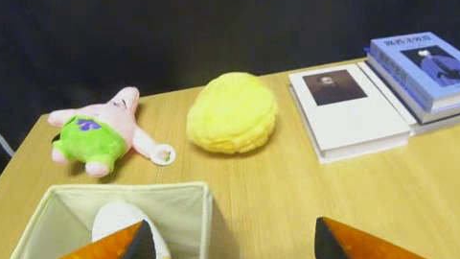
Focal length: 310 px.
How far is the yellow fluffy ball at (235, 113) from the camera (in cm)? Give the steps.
True span ≈ 14.7 cm
Opposite edges: (187, 113), (277, 113)
Span in pixels = 277 − 187 = 90 px
Depth = focal length × true span ÷ span in pixels = 310 × 14.7 ÷ 90 = 50.6 cm
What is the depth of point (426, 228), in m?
0.321
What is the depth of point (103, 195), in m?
0.276
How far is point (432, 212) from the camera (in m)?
0.342
